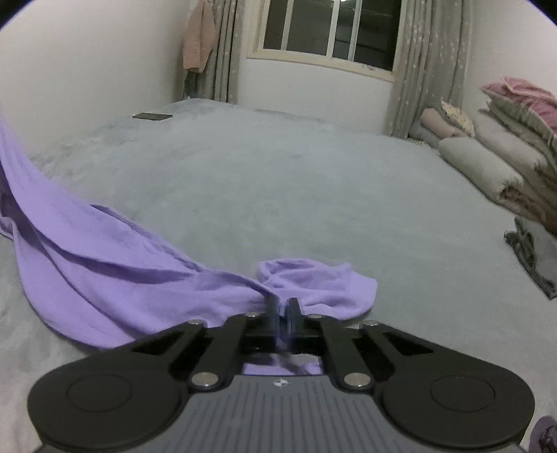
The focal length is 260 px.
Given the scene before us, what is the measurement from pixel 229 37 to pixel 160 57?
2.125 ft

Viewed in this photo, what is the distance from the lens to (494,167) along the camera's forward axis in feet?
2.02

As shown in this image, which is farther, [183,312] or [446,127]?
[446,127]

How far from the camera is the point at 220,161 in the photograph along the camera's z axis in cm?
47.1

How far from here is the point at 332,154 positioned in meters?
0.63

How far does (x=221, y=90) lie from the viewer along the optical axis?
6.851 ft

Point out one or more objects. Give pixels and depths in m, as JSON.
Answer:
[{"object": "grey bed", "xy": [278, 181], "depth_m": 0.416}]

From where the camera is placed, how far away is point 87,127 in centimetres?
120.9

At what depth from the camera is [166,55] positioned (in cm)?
173.7

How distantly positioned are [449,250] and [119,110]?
207.3 centimetres

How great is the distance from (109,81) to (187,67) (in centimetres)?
71.9

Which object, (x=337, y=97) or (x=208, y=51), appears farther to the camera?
(x=337, y=97)

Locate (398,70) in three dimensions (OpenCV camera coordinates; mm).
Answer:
(1079, -1543, 1784)

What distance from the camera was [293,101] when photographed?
86.31 inches

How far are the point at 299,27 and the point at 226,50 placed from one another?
2.518 feet

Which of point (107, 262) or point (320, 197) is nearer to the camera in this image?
point (107, 262)

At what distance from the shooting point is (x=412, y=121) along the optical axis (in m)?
1.95

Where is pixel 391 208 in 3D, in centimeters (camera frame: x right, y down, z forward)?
(18.3, -5.4, 39.4)
